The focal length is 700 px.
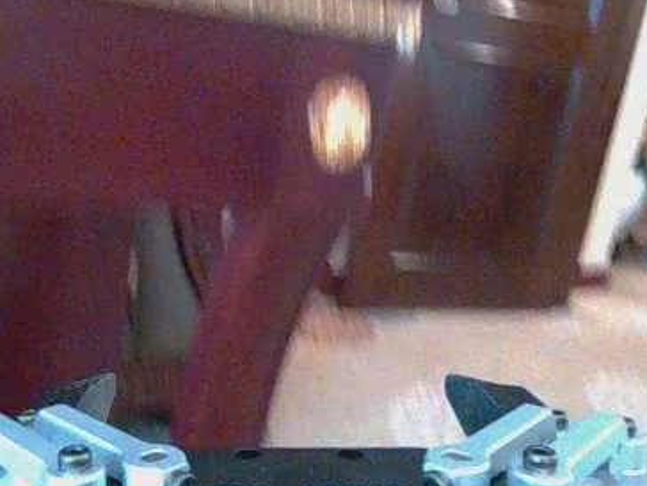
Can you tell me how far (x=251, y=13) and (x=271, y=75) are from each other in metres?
0.035

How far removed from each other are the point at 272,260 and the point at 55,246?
413mm

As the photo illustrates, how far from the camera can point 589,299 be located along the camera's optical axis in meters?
2.673

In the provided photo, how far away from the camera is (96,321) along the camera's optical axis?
814 millimetres

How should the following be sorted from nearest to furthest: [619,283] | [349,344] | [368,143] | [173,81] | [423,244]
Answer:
[173,81], [368,143], [349,344], [423,244], [619,283]

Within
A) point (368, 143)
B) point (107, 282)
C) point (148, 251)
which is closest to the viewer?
point (368, 143)

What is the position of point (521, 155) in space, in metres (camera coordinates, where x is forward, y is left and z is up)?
(2.201, -0.602, 0.269)

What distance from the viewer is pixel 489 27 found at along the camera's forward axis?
6.627ft

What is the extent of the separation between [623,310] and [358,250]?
1.137 metres

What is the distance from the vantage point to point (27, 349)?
77.5cm

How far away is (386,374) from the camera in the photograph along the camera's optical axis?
1771 mm

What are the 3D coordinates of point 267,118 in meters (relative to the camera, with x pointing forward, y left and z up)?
(0.377, 0.031, 0.068)

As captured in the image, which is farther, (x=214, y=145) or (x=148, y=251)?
(x=148, y=251)

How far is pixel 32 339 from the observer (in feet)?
2.541

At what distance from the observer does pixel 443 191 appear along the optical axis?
2138 millimetres

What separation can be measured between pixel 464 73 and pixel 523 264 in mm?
672

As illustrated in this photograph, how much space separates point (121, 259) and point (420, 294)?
59.39 inches

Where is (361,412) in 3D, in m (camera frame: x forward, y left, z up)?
(1.566, -0.082, -0.373)

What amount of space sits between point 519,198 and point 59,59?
6.832 feet

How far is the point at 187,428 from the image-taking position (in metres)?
0.511

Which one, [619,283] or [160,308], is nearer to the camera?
[160,308]

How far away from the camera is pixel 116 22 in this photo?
1.022ft

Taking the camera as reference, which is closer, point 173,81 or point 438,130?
point 173,81
